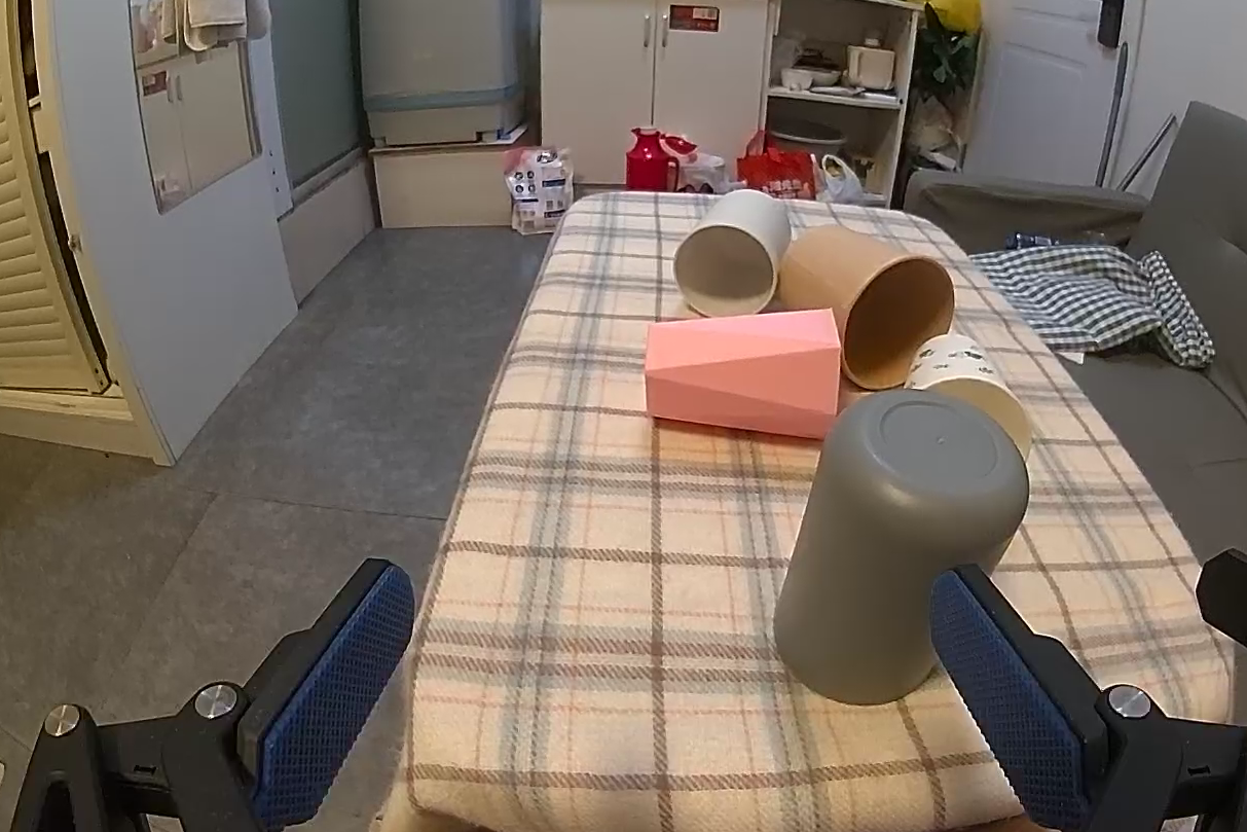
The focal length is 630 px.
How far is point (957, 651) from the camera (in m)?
0.09
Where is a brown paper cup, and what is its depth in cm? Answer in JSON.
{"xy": [889, 298], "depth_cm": 40.7}
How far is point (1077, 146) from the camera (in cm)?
134.4
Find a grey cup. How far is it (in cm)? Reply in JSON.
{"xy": [918, 489], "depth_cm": 16.3}
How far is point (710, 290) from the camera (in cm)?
43.4
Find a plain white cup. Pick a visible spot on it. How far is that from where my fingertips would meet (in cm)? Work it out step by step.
Where the fingertips would meet: pixel (668, 552), depth ≈ 13.1 cm
Plain white cup: pixel (730, 260), depth ≈ 41.9 cm
Forward = object depth - fingertip depth = 41.9 - 13.1 = 28.8 cm
Right of the fingertips ≈ 4.1 cm
Down from the fingertips ≈ -12.1 cm
Total distance = sqrt(forward^2 + right^2 + down^2) = sqrt(28.8^2 + 4.1^2 + (-12.1)^2) = 31.5 cm
